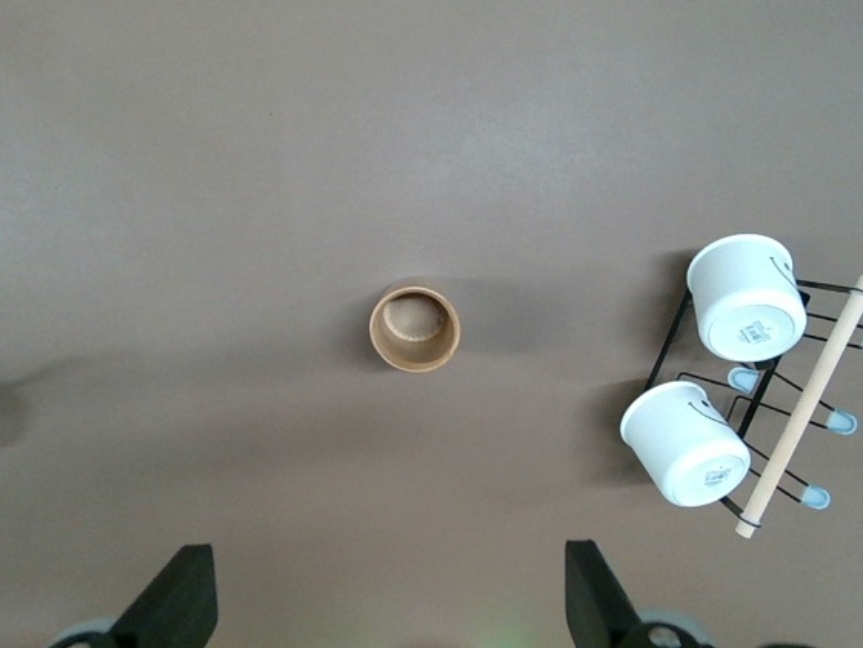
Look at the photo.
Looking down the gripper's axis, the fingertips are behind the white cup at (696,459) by 35.1 cm.
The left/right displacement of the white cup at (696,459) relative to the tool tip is 24.9 cm right.
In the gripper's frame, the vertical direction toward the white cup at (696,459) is down.
